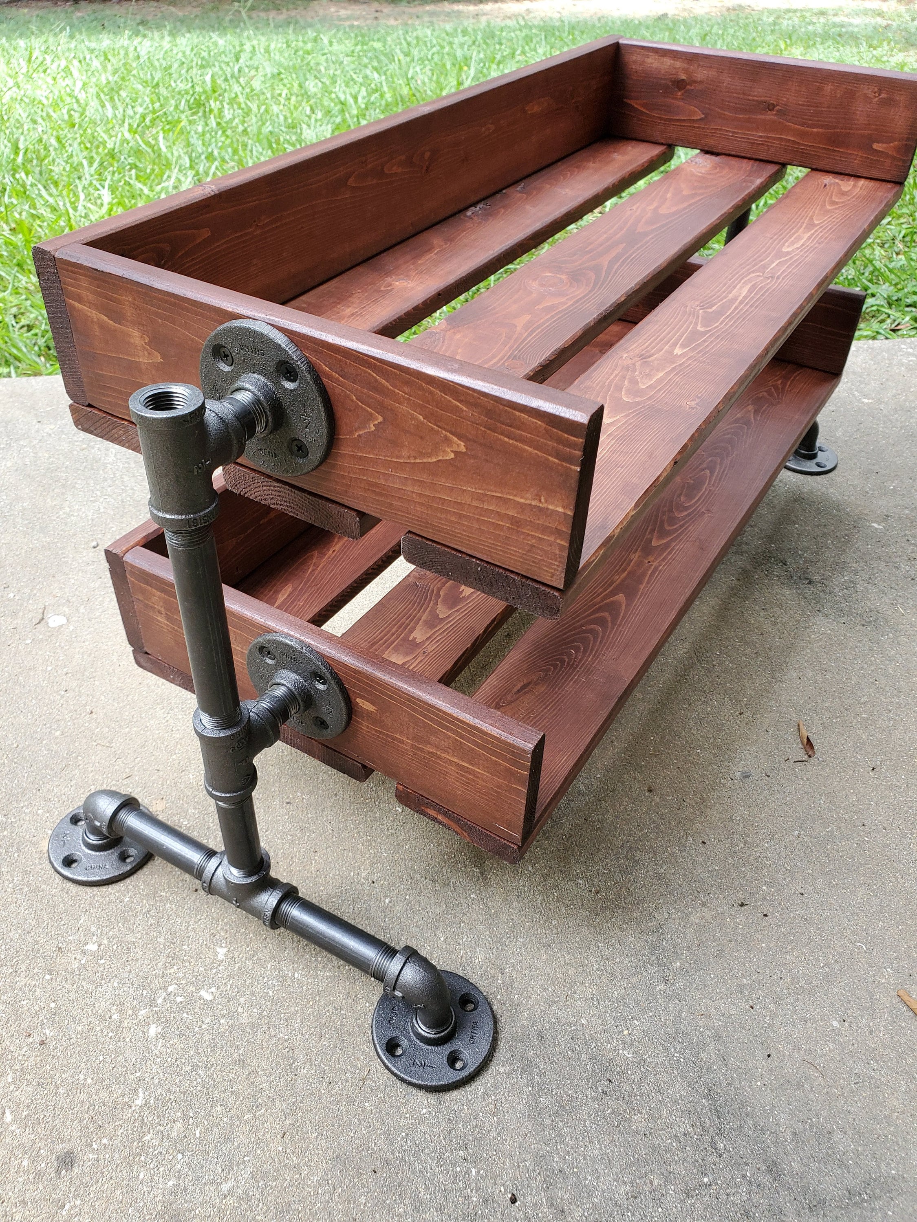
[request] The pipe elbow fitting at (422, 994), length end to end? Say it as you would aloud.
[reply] six centimetres
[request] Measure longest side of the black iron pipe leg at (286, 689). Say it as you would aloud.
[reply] forty-six centimetres
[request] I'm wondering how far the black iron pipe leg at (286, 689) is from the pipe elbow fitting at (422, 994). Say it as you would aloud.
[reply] twenty centimetres
